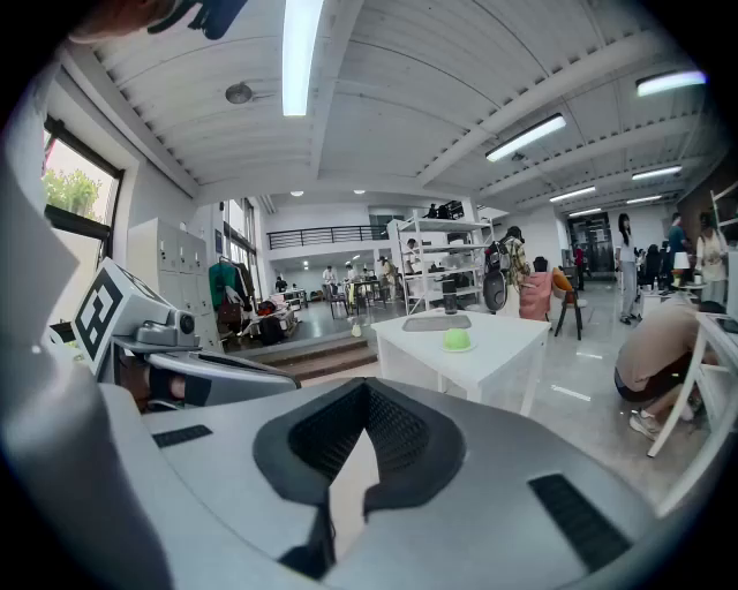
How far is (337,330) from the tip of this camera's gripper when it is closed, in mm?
2921

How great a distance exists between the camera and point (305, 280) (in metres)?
6.01

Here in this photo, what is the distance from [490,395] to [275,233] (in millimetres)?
6866

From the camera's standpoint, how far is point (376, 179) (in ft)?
8.83

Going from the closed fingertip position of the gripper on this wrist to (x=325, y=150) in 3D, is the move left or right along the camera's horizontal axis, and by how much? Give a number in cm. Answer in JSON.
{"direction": "left", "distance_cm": 58.1}

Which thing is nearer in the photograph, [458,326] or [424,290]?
[458,326]

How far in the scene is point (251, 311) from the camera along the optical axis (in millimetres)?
3061

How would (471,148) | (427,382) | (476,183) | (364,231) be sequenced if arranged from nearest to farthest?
(427,382)
(471,148)
(476,183)
(364,231)

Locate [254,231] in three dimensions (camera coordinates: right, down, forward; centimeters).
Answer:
(-426.0, -231.9, 562.6)

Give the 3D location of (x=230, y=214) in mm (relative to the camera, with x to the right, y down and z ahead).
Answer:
(-3661, -2072, 3669)

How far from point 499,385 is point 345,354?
202.1 cm

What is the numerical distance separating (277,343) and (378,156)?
3.21 metres

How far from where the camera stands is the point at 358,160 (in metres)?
2.31

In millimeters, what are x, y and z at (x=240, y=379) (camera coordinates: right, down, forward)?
(-82, 55, 90)

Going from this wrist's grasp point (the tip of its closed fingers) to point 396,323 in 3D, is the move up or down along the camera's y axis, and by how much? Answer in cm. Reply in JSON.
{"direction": "down", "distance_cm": 13.2}

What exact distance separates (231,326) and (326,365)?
1.74 metres

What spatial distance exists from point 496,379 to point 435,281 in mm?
2290

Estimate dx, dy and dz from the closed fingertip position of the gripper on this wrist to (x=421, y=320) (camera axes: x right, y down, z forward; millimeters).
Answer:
(325, 115, 919)

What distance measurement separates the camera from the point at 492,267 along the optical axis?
1796 mm

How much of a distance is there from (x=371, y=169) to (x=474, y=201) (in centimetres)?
258.2

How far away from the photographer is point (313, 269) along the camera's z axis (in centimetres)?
609.9

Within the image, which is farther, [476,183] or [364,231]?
[364,231]

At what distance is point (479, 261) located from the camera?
3113 mm

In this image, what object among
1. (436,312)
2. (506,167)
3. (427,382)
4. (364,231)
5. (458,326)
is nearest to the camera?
(458,326)

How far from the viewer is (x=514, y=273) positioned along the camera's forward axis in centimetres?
164.0

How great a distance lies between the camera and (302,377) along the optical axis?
1.86 meters

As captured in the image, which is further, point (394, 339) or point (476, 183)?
point (476, 183)
